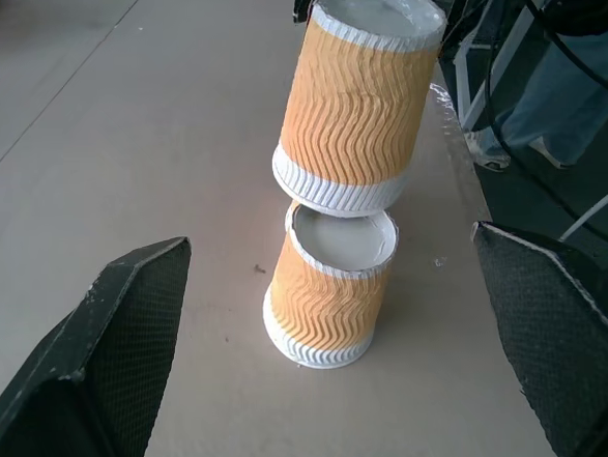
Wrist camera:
Query: How far is pixel (344, 426) from me, looking through this camera? (Unit: centimeters) Number only.
Result: 21.5
Query: Where along the depth axis is pixel (314, 330), counting from the camera? (Unit: centimeters) Number only.
Result: 20.9
Query: Quick sanity check: the top cup at (363, 94) more than 40 cm out from the camera? Yes or no?
Result: No
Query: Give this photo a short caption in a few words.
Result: Two wavy-ridged orange and white cups between gripper fingers
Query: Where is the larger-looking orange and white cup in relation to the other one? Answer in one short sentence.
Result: It is above the other cup, which is on the grey surface.
Query: What depth would a depth sensor at the camera report for pixel (405, 324)? (Unit: centimeters) Number only.
Result: 25.7
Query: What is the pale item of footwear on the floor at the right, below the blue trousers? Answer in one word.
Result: Shoe
